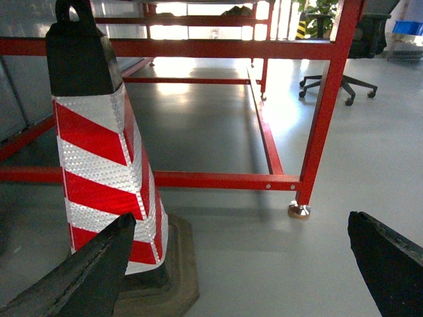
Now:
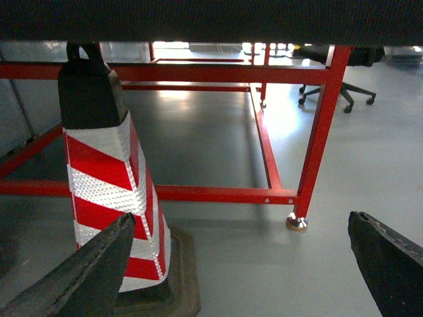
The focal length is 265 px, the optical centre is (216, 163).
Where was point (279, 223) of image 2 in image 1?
[280, 211]
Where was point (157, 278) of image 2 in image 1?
[154, 262]
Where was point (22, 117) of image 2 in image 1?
[16, 105]
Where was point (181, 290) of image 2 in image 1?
[178, 277]
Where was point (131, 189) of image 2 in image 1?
[125, 164]
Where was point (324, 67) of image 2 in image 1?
[328, 42]
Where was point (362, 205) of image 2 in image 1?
[363, 194]
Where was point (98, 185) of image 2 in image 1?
[90, 159]
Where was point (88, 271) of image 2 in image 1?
on the gripper
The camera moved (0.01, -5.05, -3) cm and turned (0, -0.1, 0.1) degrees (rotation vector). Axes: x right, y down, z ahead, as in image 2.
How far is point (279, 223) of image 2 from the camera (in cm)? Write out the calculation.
Match in image 1: (280, 211)
Lens distortion: small
Without the rotation = (280, 211) rotated by (0, 0.1, -0.1) degrees = (281, 211)
Parallax in y = 211 - 223 = -12 px
Pixels from centre = 211 - 163 = 48 px
Depth = (focal length * move down - pixels from centre * move ahead) / parallax = (265 * (-5.05) - 48 * (-3)) / (-12) = (-1338.25 - (-144)) / (-12) = -1194.25 / (-12) = 99.5 cm
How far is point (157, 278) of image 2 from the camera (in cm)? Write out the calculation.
Match in image 1: (154, 262)
Lens distortion: small
Without the rotation = (154, 262) rotated by (0, 0.1, -0.1) degrees = (155, 262)
Parallax in y = 262 - 278 = -16 px
Pixels from centre = 262 - 163 = 99 px
Depth = (focal length * move down - pixels from centre * move ahead) / parallax = (265 * (-5.05) - 99 * (-3)) / (-16) = (-1338.25 - (-297)) / (-16) = -1041.25 / (-16) = 65.1 cm
